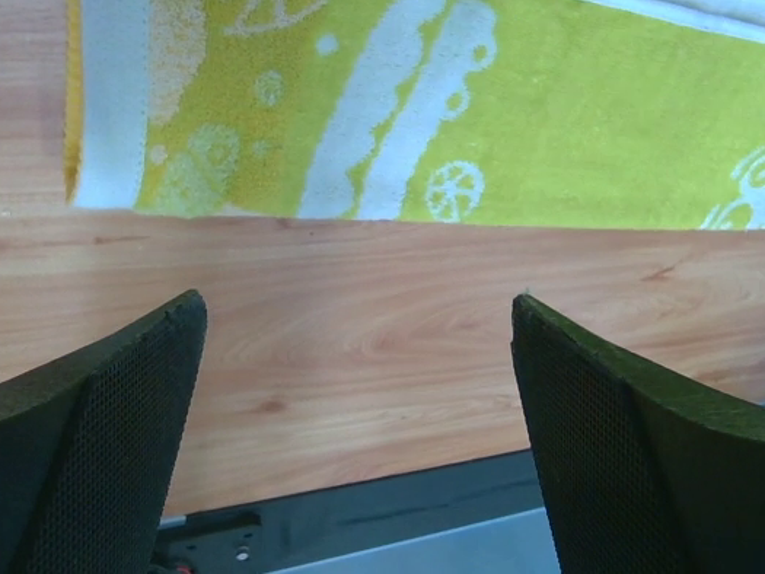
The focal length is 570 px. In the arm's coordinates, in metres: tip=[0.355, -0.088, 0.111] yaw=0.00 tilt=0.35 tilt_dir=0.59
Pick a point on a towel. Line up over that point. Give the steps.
Towel: pixel (290, 50)
Spot straight below the gripper: (286, 130)
Offset right in the picture ≈ 0.004 m
Offset up in the picture ≈ 0.032 m
Picture right, in the arm's axes = (cos(yaw), sin(yaw)) = (cos(0.00), sin(0.00)) = (1.000, 0.000)
Picture up, in the arm's axes = (-sin(yaw), cos(yaw)) = (0.000, 1.000)
Move = offset right × picture right + offset up × picture up = 0.004 × (1.000, 0.000) + 0.032 × (0.000, 1.000) = (0.004, 0.032) m
Target = tip + move = (0.355, -0.088) + (0.004, 0.032) = (0.359, -0.056) m
Length of the move = √(0.004² + 0.032²) = 0.032 m
Lined up before the move (within 0.02 m)? 0.032 ≥ 0.02, so no
